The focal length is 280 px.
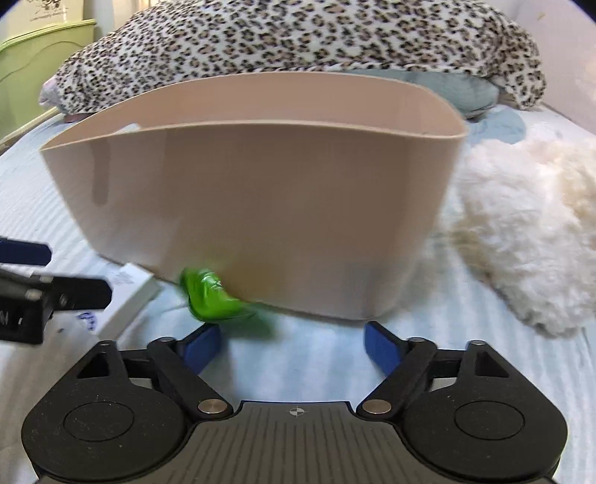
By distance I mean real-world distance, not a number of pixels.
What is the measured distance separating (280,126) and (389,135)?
0.03 metres

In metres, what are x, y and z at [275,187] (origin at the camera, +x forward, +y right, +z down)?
(0.097, -0.008, -0.026)

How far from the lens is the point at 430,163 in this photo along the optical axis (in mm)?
82

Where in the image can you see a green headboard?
(34, 56)

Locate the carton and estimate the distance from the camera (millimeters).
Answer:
(127, 298), 155 millimeters

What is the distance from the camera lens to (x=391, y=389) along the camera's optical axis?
0.07 metres

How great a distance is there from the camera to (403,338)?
0.502 feet

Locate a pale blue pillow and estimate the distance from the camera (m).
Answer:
[455, 89], 0.467 m

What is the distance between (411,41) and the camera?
407 millimetres

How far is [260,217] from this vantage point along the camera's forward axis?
0.361 ft

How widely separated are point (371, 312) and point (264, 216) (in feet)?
0.27

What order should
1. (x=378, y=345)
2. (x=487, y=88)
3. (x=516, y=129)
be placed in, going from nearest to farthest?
(x=378, y=345) < (x=516, y=129) < (x=487, y=88)

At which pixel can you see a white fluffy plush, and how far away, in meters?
[529,223], 0.128 meters

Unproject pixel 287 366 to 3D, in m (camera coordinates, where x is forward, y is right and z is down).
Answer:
(0.144, -0.005, 0.057)

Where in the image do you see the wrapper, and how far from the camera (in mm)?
[216,298], 126 mm

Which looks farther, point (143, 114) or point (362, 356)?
point (143, 114)

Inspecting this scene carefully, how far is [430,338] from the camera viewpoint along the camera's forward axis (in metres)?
0.15

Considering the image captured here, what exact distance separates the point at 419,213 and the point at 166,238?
123 mm

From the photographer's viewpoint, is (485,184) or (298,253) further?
(485,184)

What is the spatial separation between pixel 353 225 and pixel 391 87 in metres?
0.19

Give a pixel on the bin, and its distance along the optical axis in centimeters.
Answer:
(261,209), 10.6 centimeters

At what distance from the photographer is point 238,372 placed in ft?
0.46

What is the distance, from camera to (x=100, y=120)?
198 mm
